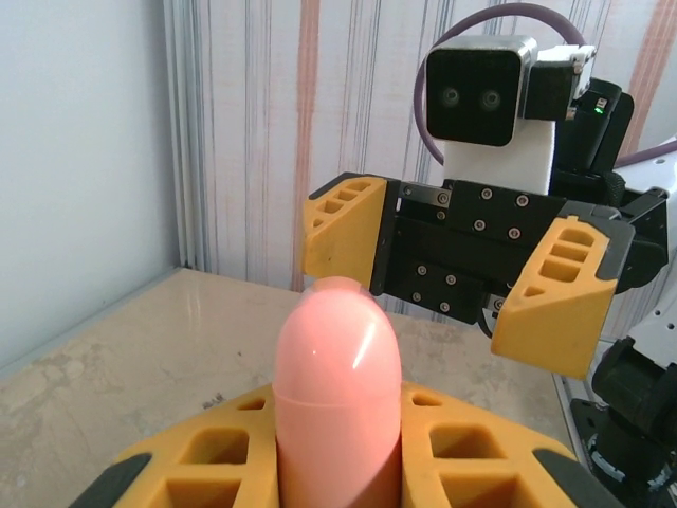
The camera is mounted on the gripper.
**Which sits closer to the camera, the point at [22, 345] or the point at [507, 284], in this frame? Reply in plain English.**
That would be the point at [507, 284].

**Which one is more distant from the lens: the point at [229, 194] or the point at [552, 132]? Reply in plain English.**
The point at [229, 194], it's more distant.

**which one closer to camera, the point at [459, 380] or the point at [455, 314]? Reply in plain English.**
The point at [455, 314].

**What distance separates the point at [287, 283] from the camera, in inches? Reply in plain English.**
The point at [287, 283] sits about 35.1 inches away.

